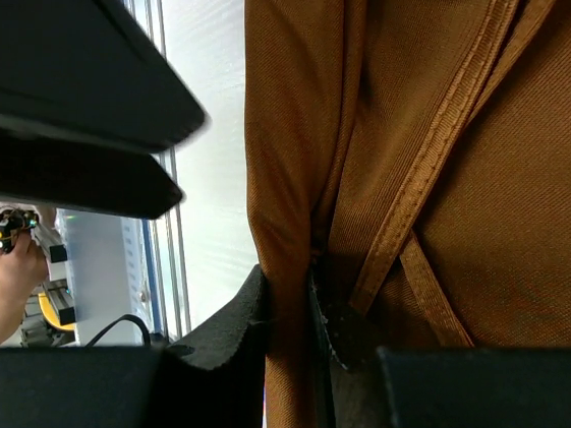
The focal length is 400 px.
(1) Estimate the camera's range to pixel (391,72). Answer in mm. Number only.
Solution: 114
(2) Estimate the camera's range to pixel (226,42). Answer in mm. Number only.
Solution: 187
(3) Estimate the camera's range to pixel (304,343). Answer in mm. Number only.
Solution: 132
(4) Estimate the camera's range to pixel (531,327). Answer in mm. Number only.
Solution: 91
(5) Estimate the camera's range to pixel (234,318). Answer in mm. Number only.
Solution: 97
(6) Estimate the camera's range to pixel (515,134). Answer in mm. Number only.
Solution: 90
